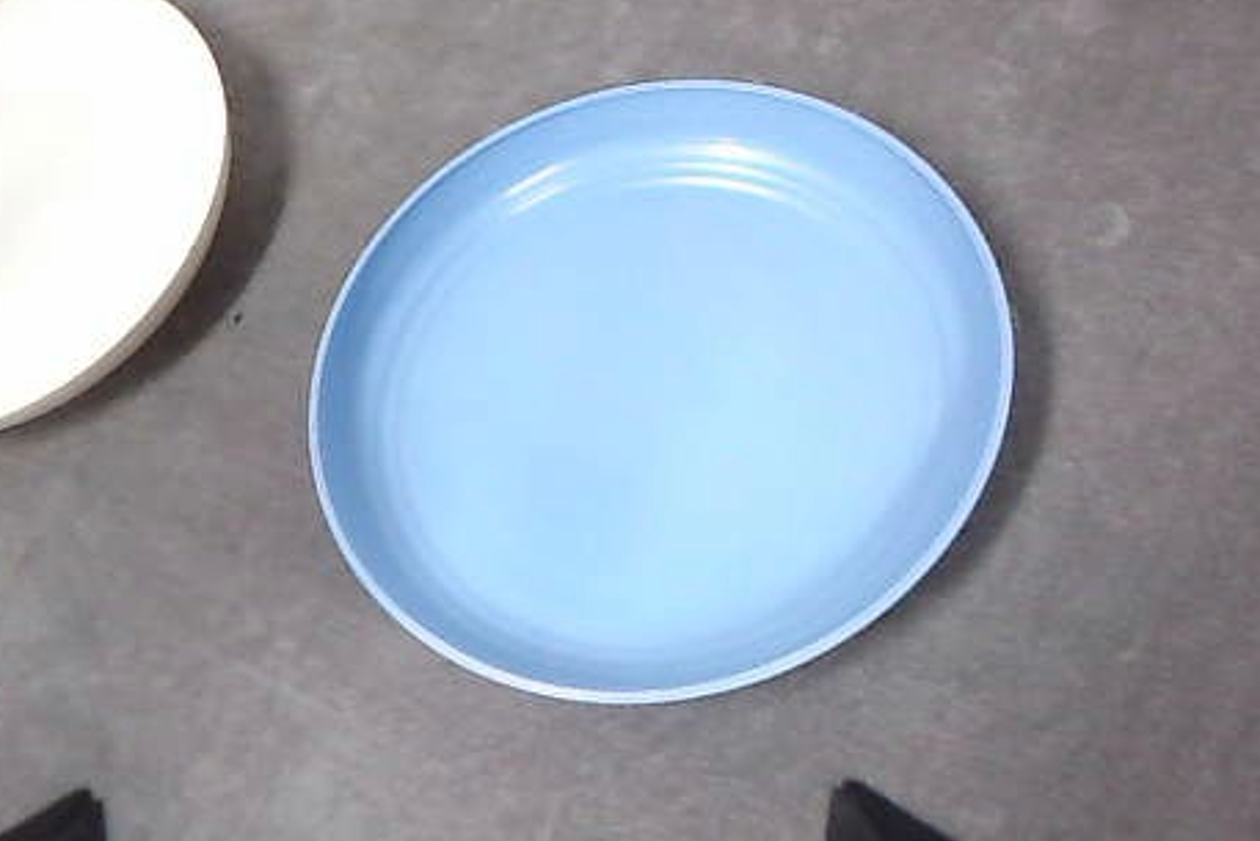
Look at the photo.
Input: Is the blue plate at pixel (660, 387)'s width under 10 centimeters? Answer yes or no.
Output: No.
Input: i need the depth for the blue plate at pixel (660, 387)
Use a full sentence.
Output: The range from the camera to the blue plate at pixel (660, 387) is 0.376 meters.
